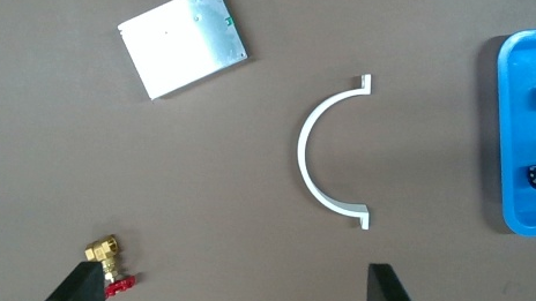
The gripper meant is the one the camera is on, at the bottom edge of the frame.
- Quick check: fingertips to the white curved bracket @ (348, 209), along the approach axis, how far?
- 40.7 cm
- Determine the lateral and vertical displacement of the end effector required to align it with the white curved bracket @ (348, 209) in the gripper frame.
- Right by 11.9 cm and down by 9.0 cm
